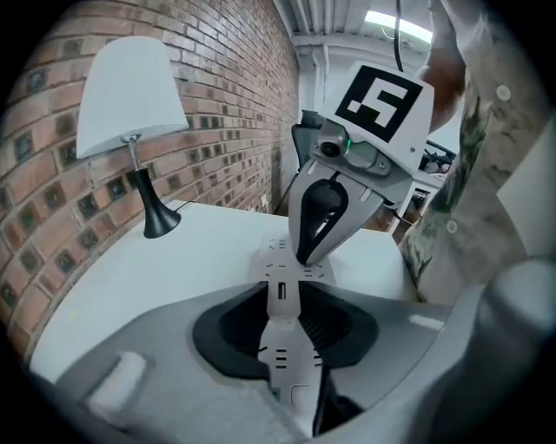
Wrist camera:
Work out how far the strip at (275, 260) is from the camera's viewpoint. Answer in mm. 154
Work out how far the spot at pixel (352, 192) is from the camera's viewpoint. Answer in mm. 108
Work out how far the spot at pixel (219, 146) is from the camera's viewpoint. Answer in mm. 495
Work out how far the spot at pixel (258, 155) is from the camera's viewpoint. Answer in mm. 884
Work out how far the spot at pixel (205, 266) is from the camera's viewpoint. Answer in mm. 165
Work out how far the spot at pixel (175, 159) is from the camera's viewpoint. Answer in mm. 323
